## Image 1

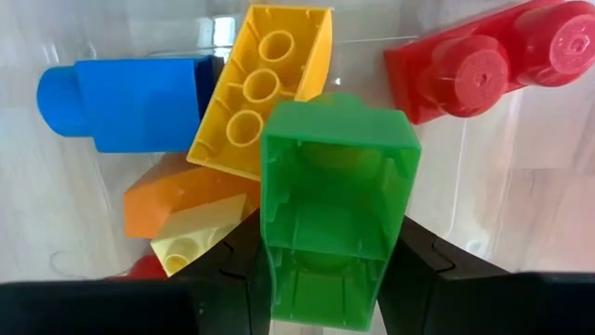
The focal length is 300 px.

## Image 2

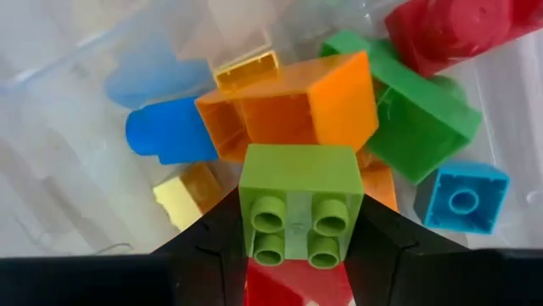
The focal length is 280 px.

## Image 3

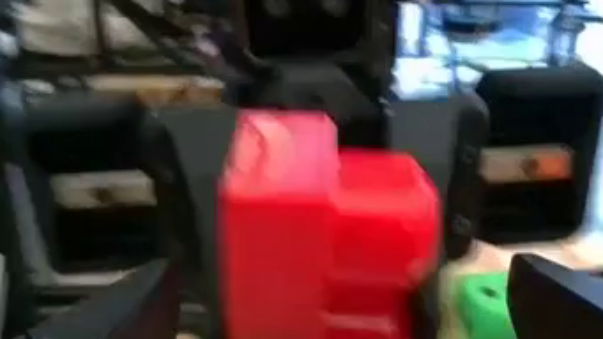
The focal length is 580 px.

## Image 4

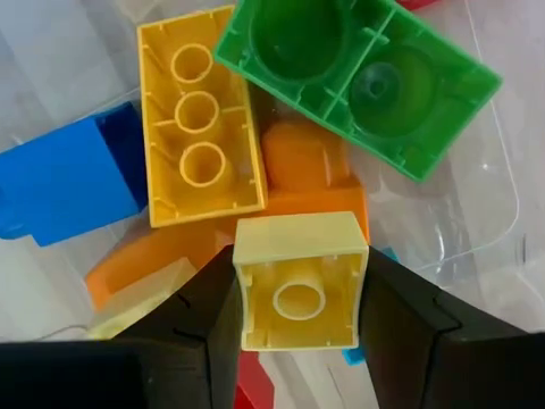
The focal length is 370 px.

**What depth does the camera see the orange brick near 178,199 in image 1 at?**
approx. 11.2 centimeters

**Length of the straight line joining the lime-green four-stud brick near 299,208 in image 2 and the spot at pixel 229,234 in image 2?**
approx. 2.1 centimeters

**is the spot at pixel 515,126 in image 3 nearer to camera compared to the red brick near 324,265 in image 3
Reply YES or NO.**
NO

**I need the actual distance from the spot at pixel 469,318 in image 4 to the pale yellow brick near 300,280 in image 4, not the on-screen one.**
approx. 3.5 centimeters

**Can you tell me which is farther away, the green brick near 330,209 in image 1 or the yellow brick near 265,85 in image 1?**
the yellow brick

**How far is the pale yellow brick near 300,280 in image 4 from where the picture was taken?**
approx. 8.5 centimeters

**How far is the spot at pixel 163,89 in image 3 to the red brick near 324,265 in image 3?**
approx. 157.2 centimeters

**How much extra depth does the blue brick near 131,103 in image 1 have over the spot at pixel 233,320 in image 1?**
approx. 4.9 centimeters

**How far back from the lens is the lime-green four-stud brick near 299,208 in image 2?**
approx. 7.7 centimeters

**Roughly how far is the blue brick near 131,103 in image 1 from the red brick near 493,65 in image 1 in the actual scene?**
approx. 11.8 centimeters

